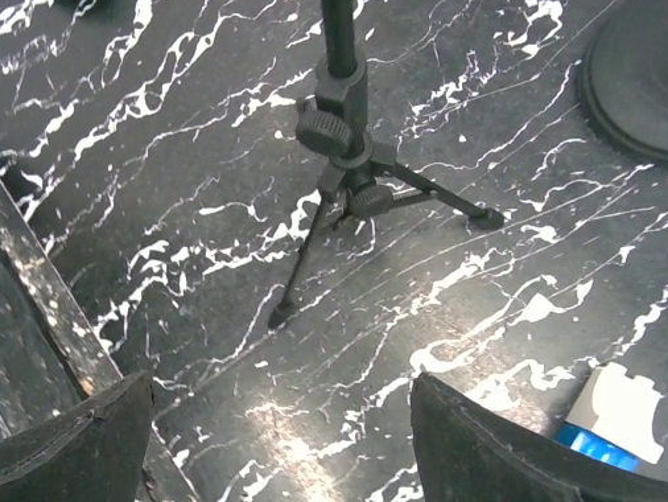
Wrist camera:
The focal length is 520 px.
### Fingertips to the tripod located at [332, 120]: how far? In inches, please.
4

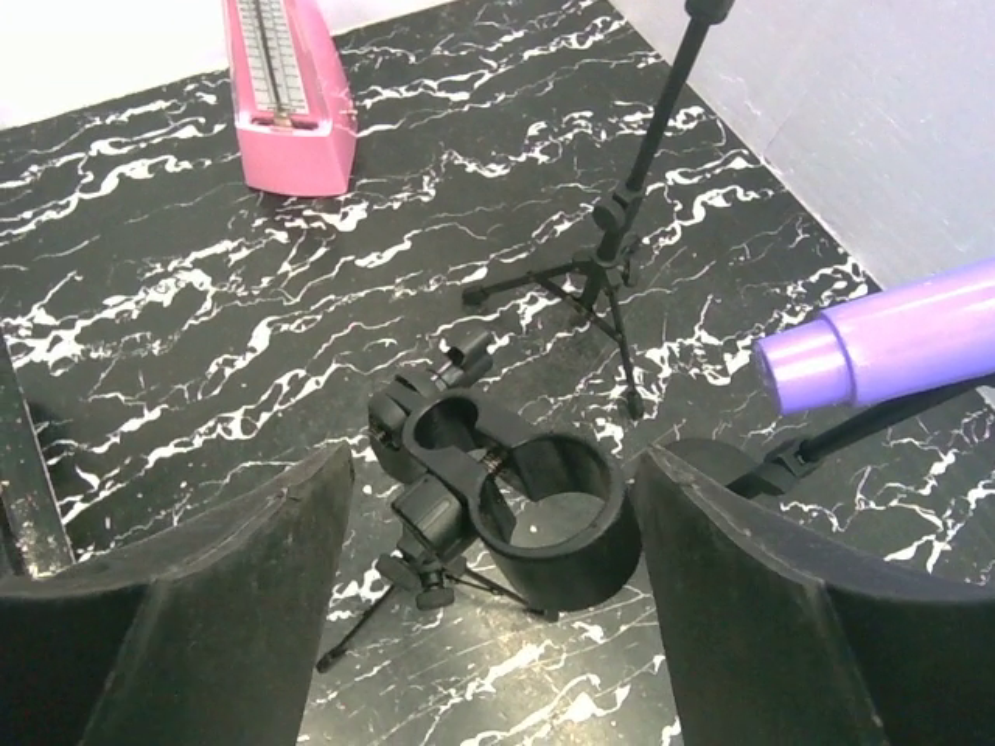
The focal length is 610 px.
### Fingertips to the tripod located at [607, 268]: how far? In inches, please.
13

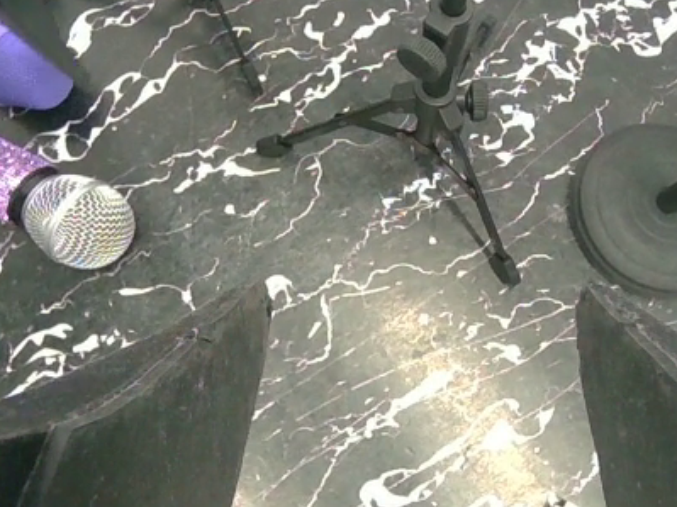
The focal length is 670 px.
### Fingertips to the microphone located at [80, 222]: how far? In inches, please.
11

